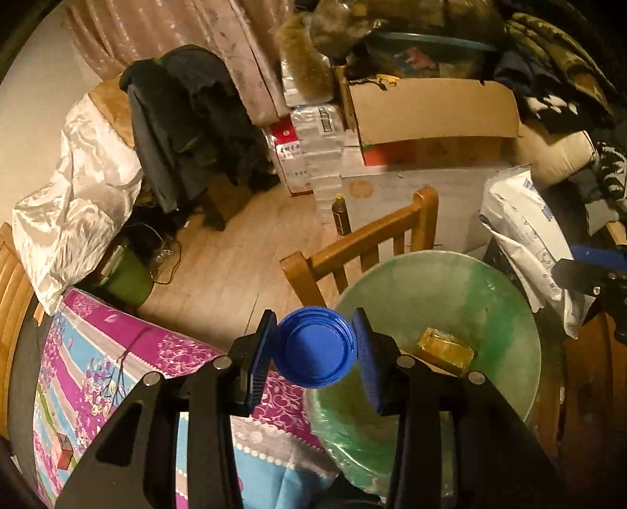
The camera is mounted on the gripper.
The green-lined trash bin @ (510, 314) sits 20.5 centimetres from the camera.
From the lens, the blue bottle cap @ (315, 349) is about 11.3 centimetres away.
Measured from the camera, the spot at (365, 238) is 32.4 centimetres away.
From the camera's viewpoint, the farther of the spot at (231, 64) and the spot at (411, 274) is the spot at (231, 64).
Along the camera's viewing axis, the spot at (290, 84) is 66.6 centimetres out.
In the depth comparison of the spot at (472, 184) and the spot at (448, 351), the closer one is the spot at (448, 351).
